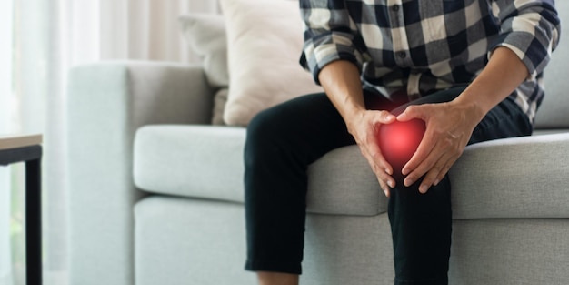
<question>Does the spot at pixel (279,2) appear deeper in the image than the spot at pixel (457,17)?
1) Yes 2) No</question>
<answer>1)</answer>
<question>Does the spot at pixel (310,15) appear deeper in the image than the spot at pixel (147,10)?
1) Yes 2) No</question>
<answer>2)</answer>
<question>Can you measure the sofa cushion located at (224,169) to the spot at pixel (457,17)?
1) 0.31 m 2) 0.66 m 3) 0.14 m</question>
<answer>2)</answer>
